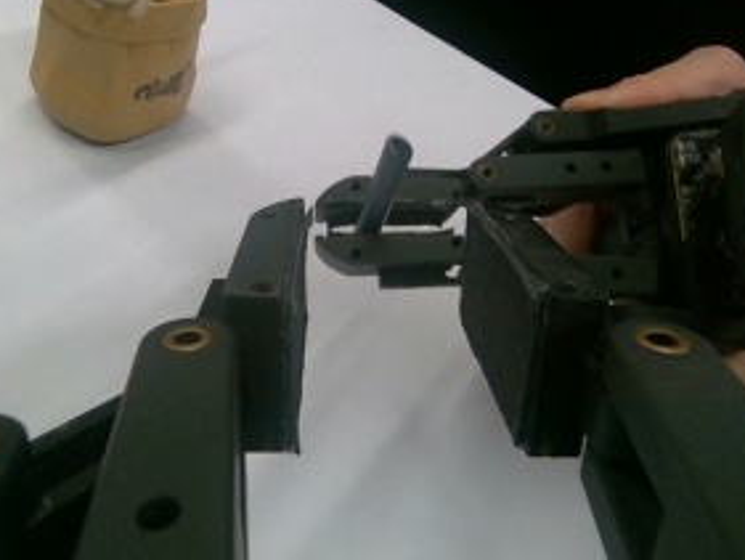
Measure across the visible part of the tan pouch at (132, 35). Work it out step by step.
Physical span ≈ 7.4 cm
Opposite edges: (38, 24), (196, 43)
Span in the image = √((196 - 38)² + (43 - 24)²) = 159 px
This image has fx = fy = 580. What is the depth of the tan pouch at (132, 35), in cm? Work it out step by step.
Depth = focal length · physical span / span in the image = 580 · 7.4 / 159 = 27.0 cm
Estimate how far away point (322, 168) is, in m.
0.344
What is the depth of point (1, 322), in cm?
21.8
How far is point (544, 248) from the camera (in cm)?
8.9
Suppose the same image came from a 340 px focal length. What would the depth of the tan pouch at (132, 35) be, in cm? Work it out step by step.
Depth = focal length · physical span / span in the image = 340 · 7.4 / 159 = 15.8 cm
